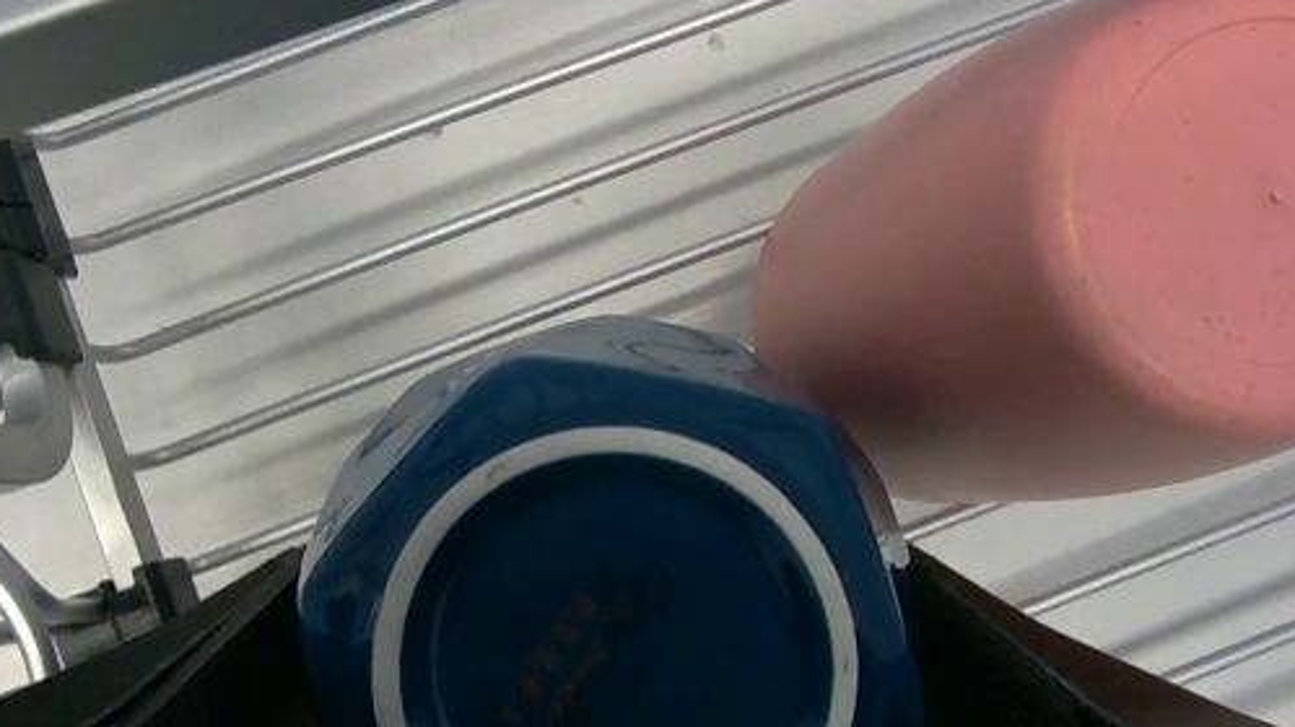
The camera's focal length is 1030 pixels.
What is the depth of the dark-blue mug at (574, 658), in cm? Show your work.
Actual span: about 5.8 cm
Endpoints: (319, 718), (893, 585)
Span in the image = sqrt((893 - 319)^2 + (718 - 585)^2) = 589 px
Distance from the camera = focal length * actual span / span in the image = 1030 * 5.8 / 589 = 10.1 cm
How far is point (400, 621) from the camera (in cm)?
9.6
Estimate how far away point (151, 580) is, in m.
0.180
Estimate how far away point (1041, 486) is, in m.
0.142
